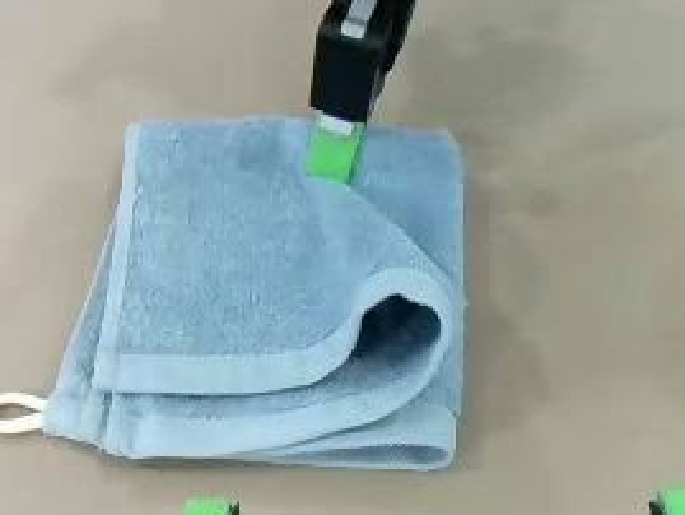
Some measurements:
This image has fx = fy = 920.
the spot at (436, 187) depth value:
45 centimeters
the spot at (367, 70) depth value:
38 centimeters
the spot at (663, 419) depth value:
38 centimeters
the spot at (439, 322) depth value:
38 centimeters
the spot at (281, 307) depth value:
42 centimeters
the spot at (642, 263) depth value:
43 centimeters
